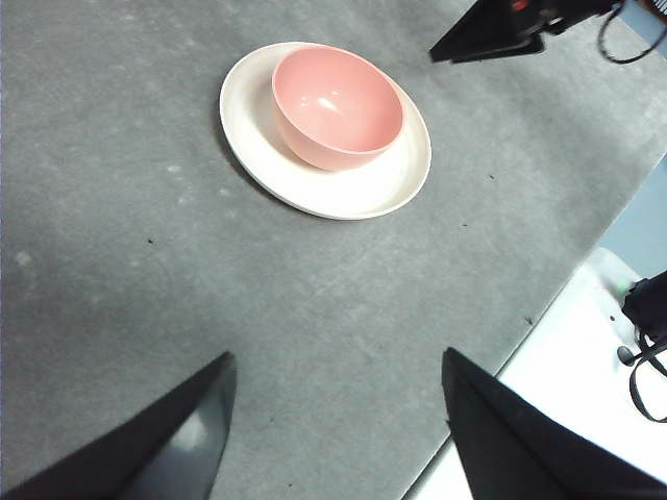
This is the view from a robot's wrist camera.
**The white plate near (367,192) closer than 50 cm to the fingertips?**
yes

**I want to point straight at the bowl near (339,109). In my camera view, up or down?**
up

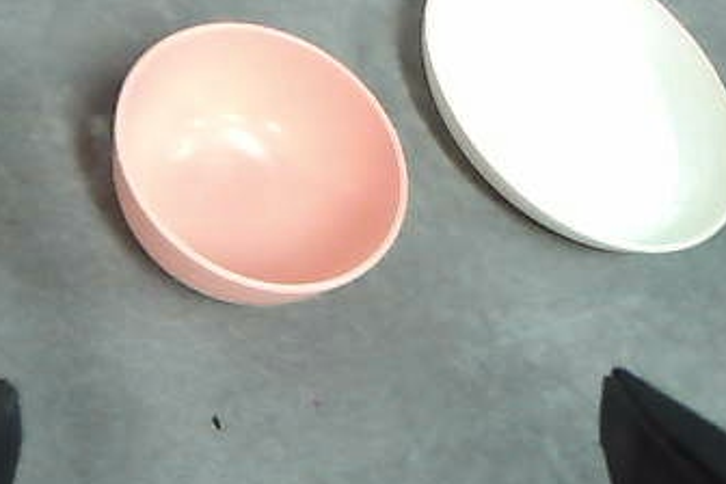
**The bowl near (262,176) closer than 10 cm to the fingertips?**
no

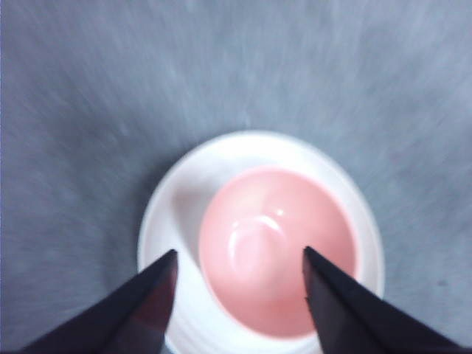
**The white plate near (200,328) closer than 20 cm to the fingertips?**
yes

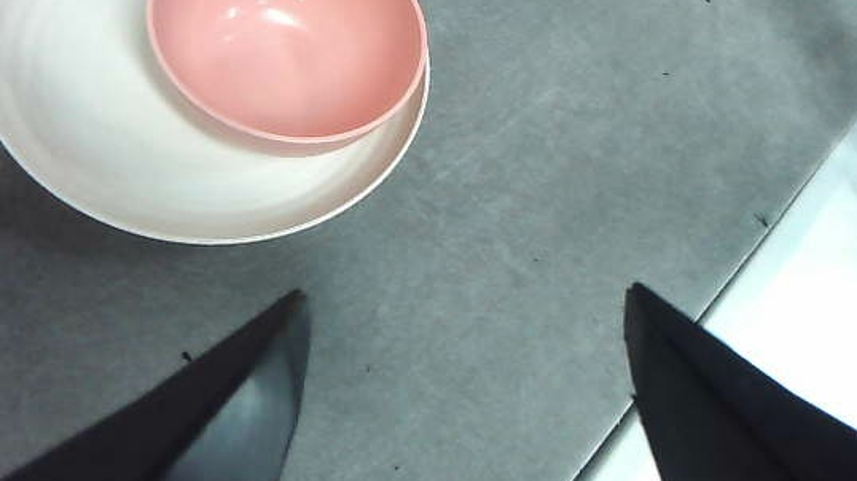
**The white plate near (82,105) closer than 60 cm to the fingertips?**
yes

